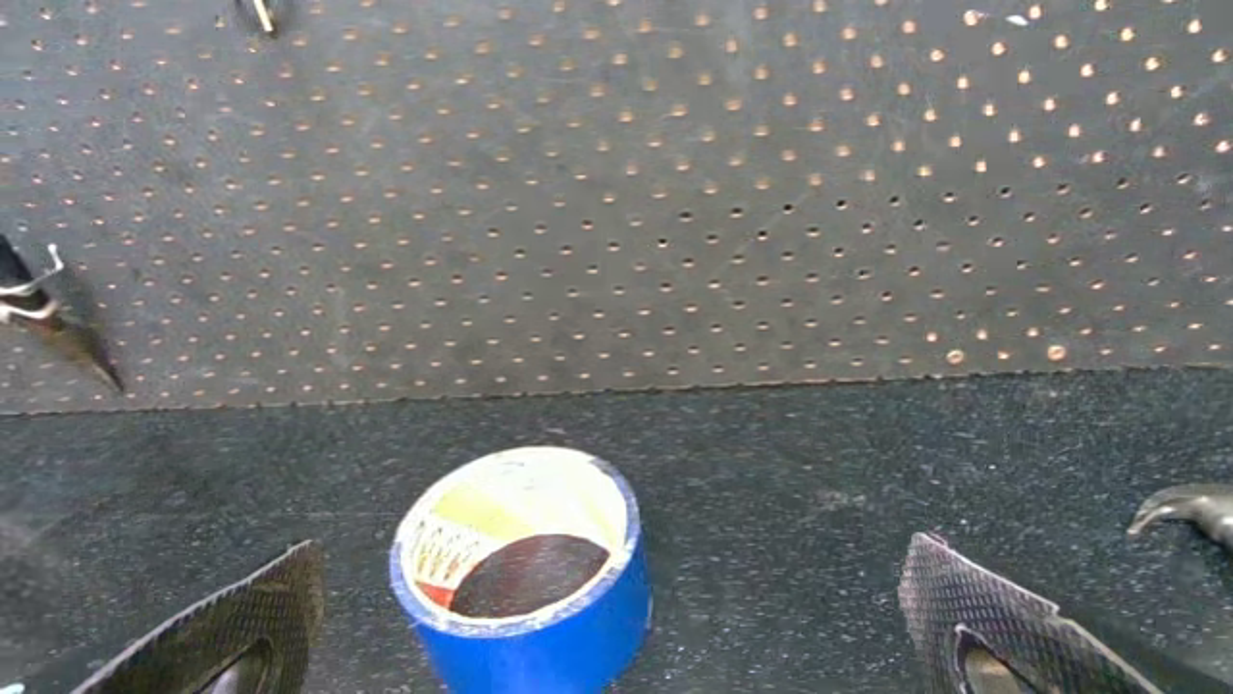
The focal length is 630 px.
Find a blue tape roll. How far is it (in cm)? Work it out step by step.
Position in the image: (559, 648)
Endpoints: (392, 570), (644, 570)
Apparent size = 644 - 392 = 252 px
True size ~ 9.0 cm
Depth = focal length * true size / apparent size = 630 * 9.0 / 252 = 22.5 cm
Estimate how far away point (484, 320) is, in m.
0.364
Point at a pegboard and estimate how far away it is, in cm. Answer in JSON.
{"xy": [413, 199], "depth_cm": 33.4}
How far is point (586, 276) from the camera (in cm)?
34.3
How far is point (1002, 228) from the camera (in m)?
0.306
